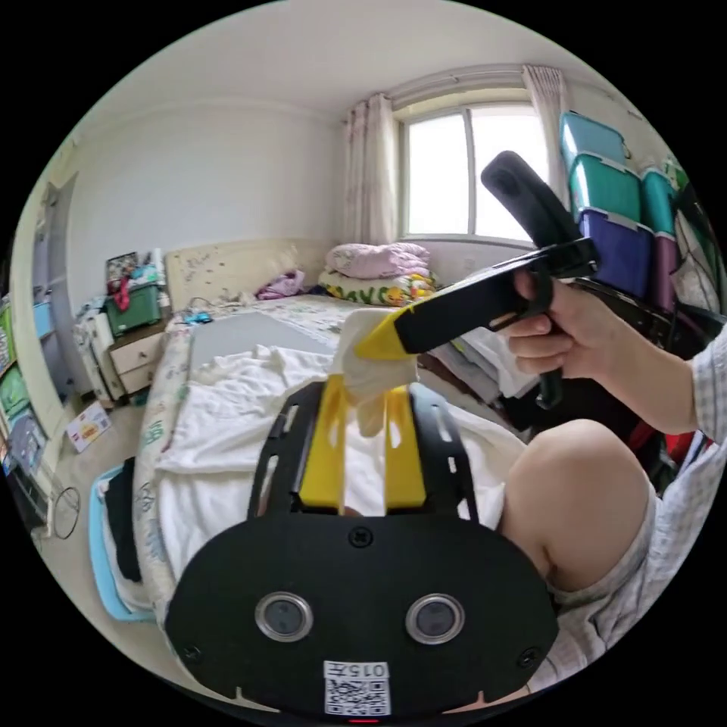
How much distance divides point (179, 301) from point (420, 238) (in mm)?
2429

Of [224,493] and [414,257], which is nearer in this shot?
[224,493]

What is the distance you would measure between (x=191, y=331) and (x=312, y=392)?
1477 millimetres

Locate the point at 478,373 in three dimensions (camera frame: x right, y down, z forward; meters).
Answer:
(0.274, 0.008, 0.476)

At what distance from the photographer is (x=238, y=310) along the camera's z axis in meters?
1.521

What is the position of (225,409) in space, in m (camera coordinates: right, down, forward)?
(-0.314, 0.087, 0.411)

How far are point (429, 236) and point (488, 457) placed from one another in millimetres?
2127

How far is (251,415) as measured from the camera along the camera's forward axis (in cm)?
39.9

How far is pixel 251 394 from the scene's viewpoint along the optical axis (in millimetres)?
465

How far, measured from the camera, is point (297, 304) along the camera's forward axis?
62.69 inches

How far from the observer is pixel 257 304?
1697 mm

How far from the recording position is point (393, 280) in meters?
1.434

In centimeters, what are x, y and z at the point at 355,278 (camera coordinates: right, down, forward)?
(-8.5, -77.1, 169.0)

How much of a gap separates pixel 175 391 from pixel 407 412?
74.0cm

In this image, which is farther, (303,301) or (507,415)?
(303,301)

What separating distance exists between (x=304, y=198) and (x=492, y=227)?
207.7cm

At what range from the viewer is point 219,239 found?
158.2cm

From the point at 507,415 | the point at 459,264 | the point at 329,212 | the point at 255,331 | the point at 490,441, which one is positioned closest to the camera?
the point at 490,441

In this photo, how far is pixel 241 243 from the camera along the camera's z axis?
1.738 m

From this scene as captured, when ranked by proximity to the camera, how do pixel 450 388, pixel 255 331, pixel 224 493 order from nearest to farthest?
pixel 224 493
pixel 450 388
pixel 255 331

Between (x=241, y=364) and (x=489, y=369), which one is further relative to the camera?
(x=241, y=364)

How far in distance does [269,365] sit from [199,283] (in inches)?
71.89

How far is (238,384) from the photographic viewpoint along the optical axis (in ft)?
1.646
